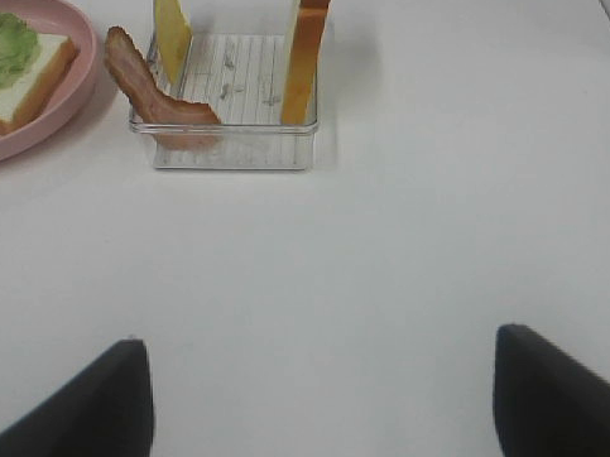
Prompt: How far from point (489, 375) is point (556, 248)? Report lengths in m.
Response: Roughly 0.112 metres in a straight line.

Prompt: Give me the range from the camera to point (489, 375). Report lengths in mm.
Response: The depth is 367 millimetres.

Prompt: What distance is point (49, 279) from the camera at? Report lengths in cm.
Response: I'd say 41.1 centimetres.

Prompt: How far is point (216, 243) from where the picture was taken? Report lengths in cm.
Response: I'd estimate 42.9 centimetres.

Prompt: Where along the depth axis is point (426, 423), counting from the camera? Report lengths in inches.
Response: About 13.8 inches.

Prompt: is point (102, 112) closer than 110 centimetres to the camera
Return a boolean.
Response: true

